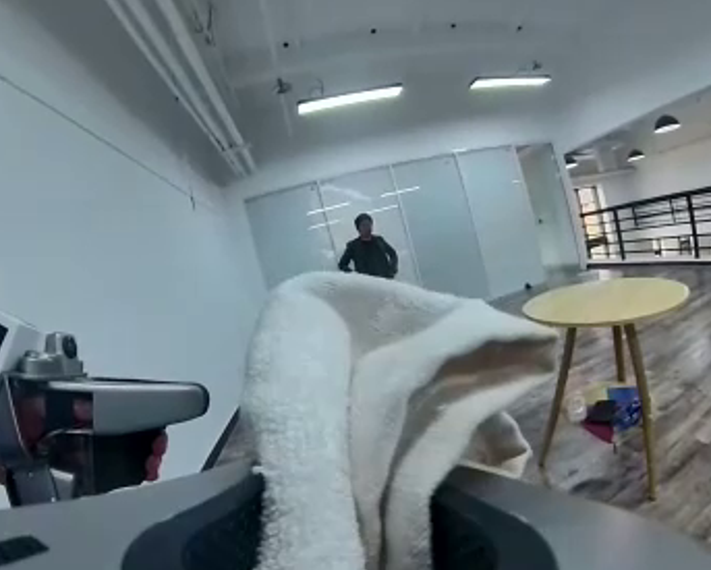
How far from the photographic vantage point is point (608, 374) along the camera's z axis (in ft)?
5.392

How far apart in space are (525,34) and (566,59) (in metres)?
1.104

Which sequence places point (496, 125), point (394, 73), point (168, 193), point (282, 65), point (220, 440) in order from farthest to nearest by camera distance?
point (496, 125), point (394, 73), point (282, 65), point (168, 193), point (220, 440)

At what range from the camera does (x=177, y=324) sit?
79.27 inches

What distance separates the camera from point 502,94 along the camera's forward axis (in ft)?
15.443

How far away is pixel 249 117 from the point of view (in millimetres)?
4086

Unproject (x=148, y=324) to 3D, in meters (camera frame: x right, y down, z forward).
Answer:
(-1.243, 0.227, 1.645)

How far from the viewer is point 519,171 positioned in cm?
485.0

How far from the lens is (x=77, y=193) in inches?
47.56

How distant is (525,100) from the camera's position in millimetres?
4780

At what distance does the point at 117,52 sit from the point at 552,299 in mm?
3164

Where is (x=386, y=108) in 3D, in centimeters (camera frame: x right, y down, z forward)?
(48.9, -269.9, 445.0)

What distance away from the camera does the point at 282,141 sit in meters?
4.266

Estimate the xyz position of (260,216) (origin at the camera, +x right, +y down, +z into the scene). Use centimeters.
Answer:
(-135.9, -99.1, 431.2)

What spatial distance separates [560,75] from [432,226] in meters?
3.589

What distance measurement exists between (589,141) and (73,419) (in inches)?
251.60

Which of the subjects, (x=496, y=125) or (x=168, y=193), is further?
(x=496, y=125)

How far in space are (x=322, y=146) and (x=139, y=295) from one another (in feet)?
11.610

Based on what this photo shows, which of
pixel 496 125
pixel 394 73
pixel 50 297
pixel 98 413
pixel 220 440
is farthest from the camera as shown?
pixel 496 125

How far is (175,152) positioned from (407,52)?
9.817ft

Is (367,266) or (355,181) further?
(355,181)

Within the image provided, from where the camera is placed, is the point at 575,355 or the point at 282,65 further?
the point at 282,65

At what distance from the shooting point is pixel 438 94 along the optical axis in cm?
454.3
